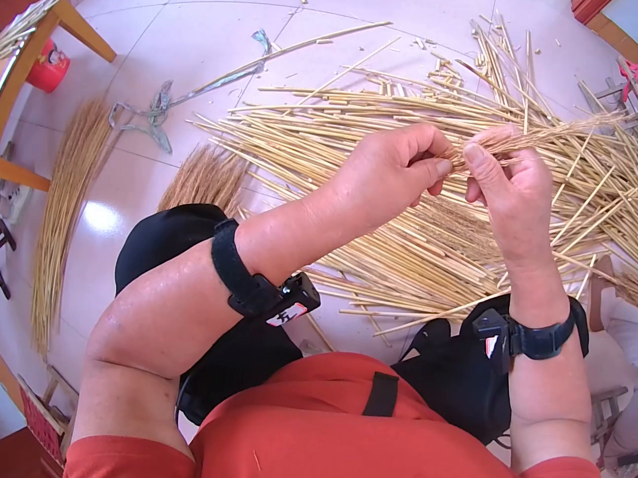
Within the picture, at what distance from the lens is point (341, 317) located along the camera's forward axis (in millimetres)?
659

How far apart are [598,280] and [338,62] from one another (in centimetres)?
96.8

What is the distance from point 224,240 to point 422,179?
0.500 ft

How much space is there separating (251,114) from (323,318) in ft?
1.689

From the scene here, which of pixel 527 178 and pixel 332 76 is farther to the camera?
pixel 332 76

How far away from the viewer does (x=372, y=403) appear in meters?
0.285

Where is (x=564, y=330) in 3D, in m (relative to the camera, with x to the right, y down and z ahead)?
(0.222, 0.086, 0.201)

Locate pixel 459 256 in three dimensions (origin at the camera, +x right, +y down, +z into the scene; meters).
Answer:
(0.313, 0.039, 0.627)

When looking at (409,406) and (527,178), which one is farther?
(409,406)

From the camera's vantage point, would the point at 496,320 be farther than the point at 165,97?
No

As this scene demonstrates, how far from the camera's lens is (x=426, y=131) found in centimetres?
21.1

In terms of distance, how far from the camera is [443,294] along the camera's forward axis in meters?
0.633

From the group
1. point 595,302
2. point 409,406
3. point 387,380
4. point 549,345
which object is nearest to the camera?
point 549,345

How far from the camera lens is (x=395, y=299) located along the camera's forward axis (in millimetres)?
635

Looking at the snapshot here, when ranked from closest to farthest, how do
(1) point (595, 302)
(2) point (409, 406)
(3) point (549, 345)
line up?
(3) point (549, 345)
(2) point (409, 406)
(1) point (595, 302)

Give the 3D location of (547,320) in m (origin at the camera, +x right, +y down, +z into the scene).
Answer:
(0.196, 0.073, 0.202)

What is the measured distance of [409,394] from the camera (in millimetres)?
330

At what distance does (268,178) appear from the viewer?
2.285 feet

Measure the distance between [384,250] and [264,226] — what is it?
0.468 m

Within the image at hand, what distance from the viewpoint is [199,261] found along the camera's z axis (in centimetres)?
21.4

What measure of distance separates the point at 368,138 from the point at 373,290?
1.551 ft

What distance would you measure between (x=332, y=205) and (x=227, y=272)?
0.089 m

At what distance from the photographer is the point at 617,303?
436 millimetres
